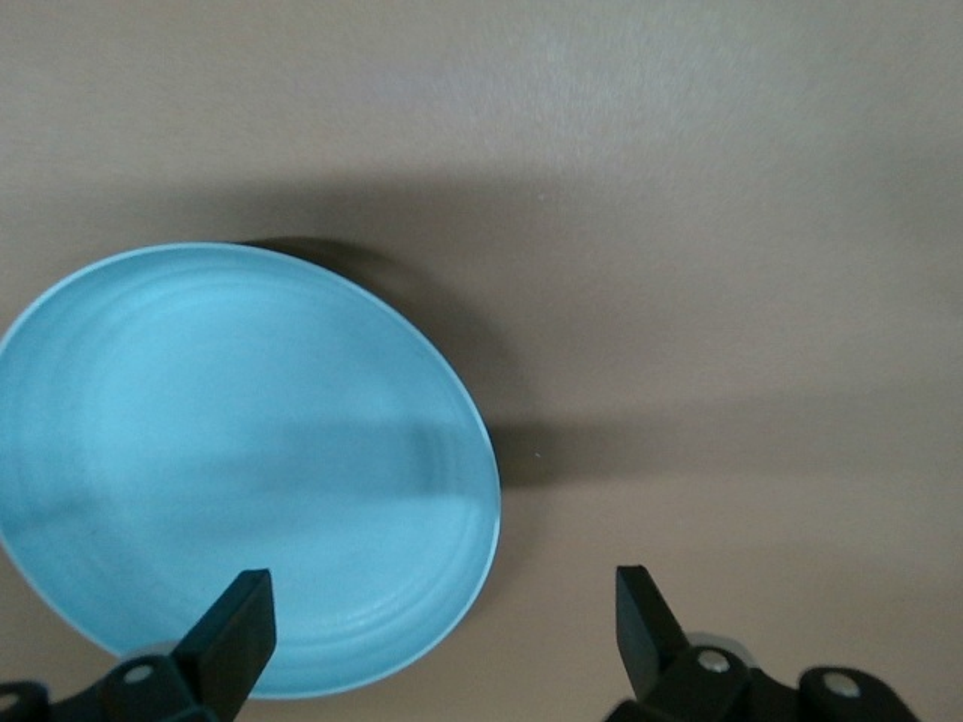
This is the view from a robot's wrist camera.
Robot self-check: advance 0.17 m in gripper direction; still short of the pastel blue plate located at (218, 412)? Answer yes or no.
No.

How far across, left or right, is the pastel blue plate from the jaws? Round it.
Looks like 0.10 m to the left.

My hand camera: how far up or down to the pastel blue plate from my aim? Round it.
Looks like 0.03 m up.

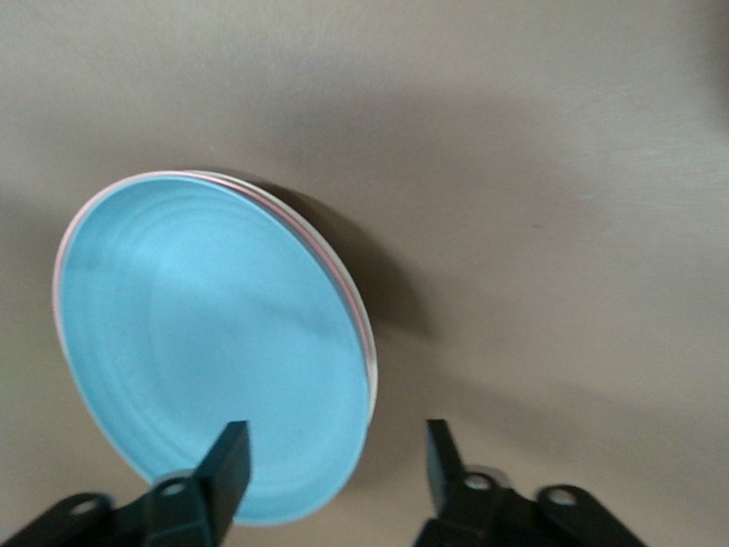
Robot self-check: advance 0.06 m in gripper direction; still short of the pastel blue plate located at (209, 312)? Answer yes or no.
Yes.

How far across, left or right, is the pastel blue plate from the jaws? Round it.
Looks like 0.08 m to the left.

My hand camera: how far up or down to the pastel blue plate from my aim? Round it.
Looks like 0.03 m up.

